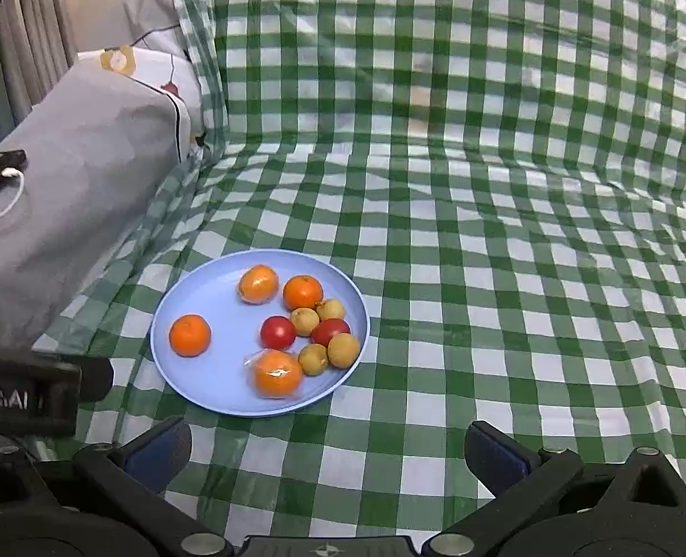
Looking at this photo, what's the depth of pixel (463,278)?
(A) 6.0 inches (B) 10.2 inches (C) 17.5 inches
C

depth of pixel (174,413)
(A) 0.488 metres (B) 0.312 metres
B

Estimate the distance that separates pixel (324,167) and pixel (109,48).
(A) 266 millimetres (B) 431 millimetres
B

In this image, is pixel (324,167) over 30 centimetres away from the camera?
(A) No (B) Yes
B

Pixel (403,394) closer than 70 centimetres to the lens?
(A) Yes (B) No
A

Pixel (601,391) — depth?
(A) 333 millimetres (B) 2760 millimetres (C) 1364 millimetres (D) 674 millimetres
A

